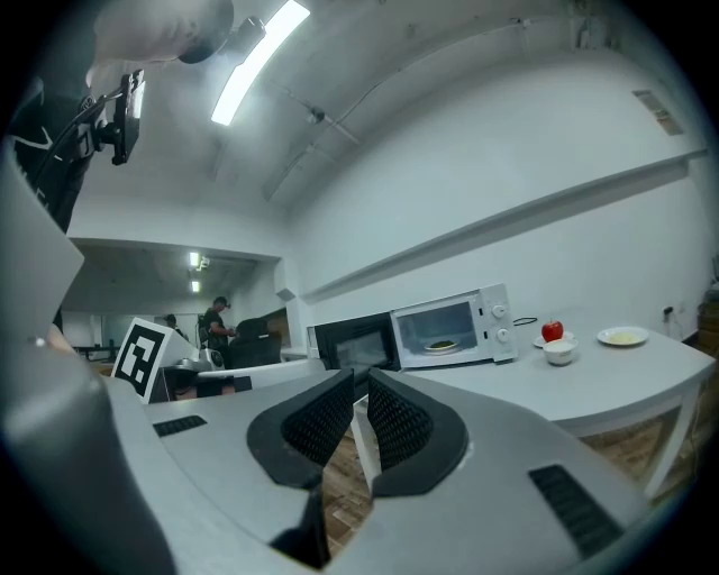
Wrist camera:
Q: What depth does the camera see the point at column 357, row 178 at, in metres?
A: ~1.77 meters.
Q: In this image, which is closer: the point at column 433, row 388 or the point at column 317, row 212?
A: The point at column 433, row 388.
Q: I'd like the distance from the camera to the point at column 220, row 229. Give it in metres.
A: ~1.83 meters.
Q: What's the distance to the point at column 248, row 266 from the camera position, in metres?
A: ~3.77 meters.
